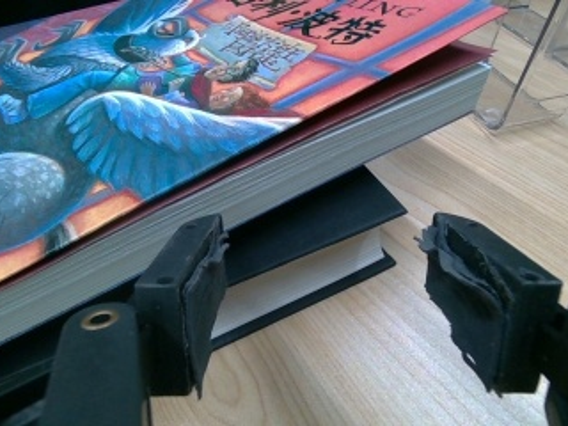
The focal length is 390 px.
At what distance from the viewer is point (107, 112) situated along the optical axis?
135 millimetres

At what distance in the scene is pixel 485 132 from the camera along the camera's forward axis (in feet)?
0.766

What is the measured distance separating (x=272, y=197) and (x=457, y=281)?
0.062 meters

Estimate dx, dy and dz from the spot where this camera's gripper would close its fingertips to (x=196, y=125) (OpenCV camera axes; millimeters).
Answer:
(-39, -34, 7)

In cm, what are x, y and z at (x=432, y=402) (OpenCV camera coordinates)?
(5.3, 6.7, 13.5)

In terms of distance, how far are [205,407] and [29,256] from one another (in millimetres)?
81

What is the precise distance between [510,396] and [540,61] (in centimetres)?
26.5

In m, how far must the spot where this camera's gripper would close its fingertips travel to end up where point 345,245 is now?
0.048

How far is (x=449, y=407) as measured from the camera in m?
0.133

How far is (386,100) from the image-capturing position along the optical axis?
0.123 m

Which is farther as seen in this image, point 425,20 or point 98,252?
point 425,20

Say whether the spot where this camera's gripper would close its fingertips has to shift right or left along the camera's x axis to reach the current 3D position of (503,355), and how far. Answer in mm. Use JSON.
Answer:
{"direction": "right", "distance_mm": 29}

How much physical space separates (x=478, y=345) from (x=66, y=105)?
14.8 centimetres

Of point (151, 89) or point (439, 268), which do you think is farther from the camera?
point (151, 89)

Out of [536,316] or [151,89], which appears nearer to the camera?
[536,316]

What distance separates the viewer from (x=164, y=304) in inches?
2.56

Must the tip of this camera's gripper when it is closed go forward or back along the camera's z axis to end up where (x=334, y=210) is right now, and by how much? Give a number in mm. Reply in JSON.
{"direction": "forward", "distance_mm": 35}

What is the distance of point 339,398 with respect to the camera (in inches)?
5.40

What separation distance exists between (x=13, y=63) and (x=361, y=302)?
17.7cm

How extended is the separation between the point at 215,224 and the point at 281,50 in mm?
82

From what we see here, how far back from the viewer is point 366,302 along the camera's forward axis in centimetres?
16.2

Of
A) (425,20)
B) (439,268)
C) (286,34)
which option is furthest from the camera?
(286,34)

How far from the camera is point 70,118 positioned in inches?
5.30

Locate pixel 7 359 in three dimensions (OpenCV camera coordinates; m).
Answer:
(-0.081, 0.043, 0.114)

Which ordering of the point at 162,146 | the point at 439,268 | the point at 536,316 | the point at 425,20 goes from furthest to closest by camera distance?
1. the point at 425,20
2. the point at 162,146
3. the point at 439,268
4. the point at 536,316

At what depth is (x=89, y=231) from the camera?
93 millimetres

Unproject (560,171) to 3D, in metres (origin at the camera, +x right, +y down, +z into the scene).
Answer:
(0.153, -0.023, 0.208)
